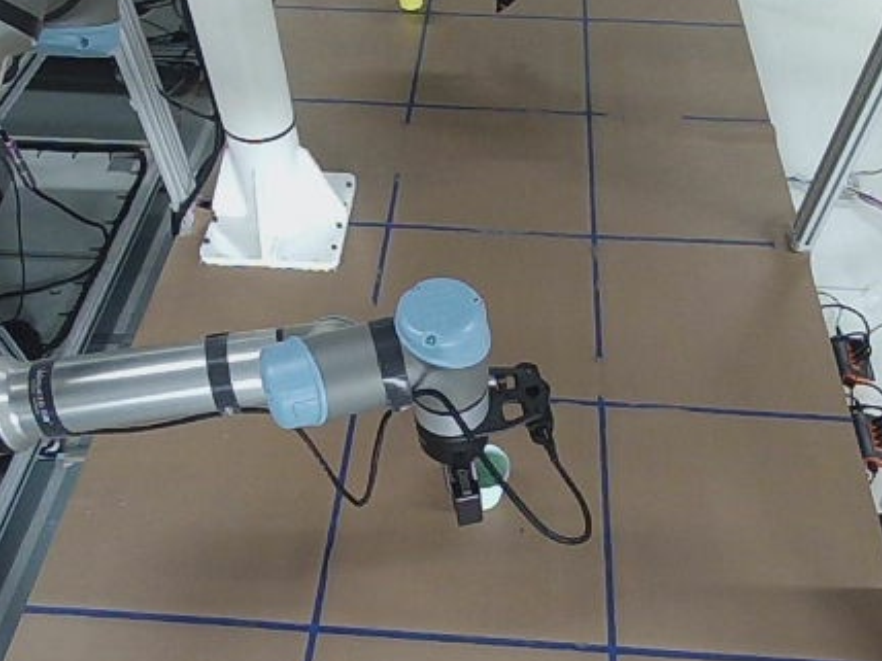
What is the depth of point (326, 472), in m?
1.160
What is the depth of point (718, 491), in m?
1.147
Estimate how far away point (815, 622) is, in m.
1.028
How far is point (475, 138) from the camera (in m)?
1.642
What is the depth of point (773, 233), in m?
1.461
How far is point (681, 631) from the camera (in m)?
1.021
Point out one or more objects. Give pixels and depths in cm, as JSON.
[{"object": "white mounting column", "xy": [268, 202], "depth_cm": 135.9}]
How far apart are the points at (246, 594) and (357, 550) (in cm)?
16.2
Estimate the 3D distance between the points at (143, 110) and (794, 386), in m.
1.180
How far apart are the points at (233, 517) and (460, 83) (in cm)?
117.7
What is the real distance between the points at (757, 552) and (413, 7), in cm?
160.6
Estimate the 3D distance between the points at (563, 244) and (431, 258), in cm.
25.3
